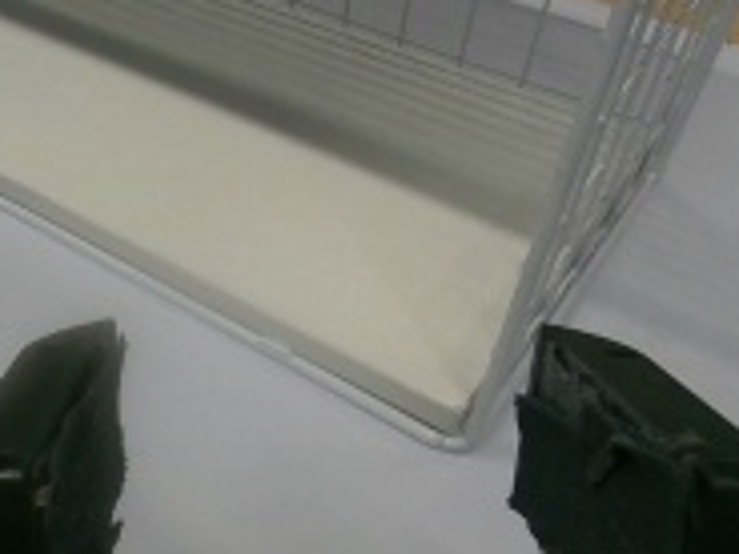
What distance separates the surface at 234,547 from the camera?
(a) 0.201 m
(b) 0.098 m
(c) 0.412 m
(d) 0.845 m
a
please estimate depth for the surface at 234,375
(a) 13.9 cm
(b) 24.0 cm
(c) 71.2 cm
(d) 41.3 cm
b
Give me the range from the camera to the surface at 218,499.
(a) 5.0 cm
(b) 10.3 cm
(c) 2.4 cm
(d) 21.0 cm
d
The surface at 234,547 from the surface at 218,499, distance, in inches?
0.5 in.
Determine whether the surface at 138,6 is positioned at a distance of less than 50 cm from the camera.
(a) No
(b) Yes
b
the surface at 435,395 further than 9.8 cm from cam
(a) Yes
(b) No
a
